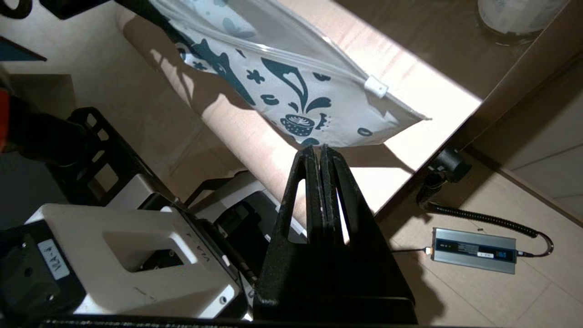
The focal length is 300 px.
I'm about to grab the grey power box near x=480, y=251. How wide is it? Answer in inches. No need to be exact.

4 in.

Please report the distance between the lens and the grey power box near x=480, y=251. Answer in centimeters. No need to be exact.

90 cm.

